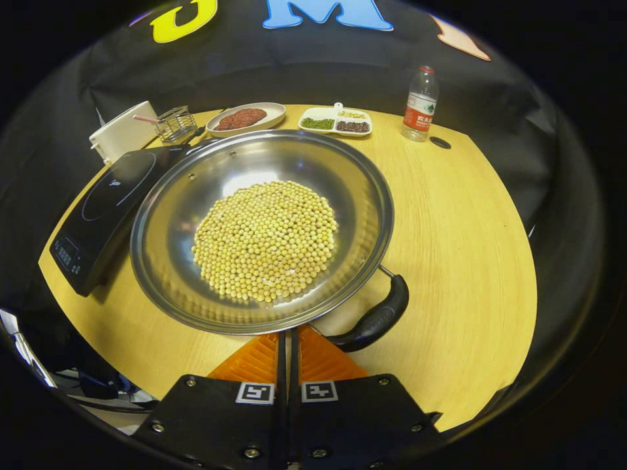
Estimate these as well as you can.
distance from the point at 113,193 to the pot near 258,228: 31.8 centimetres.
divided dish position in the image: 336,121
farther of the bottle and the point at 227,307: The bottle.
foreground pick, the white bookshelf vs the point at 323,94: Can't see any white bookshelf.
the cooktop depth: 22.5 centimetres.
